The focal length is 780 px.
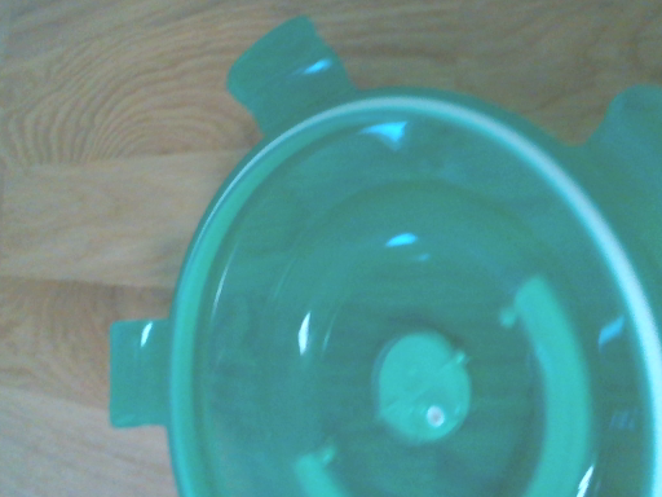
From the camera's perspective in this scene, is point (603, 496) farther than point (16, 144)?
No

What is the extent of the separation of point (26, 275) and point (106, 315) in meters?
0.06

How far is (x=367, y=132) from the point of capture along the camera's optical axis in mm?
230

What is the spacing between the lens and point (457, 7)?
0.23 meters

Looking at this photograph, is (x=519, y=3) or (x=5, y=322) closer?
(x=519, y=3)

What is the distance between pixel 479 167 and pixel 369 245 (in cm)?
4.8

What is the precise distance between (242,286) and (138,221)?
3.01 inches

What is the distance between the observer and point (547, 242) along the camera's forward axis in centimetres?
21.1

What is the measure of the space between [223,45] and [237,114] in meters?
0.03

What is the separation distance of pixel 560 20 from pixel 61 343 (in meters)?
0.26

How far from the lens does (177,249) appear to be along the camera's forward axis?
12.22 inches

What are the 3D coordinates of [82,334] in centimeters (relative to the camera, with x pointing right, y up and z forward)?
(-11.0, -3.8, 35.0)

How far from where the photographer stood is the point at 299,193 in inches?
10.05

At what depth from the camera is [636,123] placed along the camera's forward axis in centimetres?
19.8

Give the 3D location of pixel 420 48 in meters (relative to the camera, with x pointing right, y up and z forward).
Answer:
(0.028, 0.062, 0.243)

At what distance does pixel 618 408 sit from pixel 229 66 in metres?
0.18

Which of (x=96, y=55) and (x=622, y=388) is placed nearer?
(x=622, y=388)

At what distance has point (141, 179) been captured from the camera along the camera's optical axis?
0.32 metres

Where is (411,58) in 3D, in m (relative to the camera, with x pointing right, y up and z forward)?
(0.025, 0.060, 0.245)

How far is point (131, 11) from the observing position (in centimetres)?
32.5

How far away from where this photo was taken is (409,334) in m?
0.24
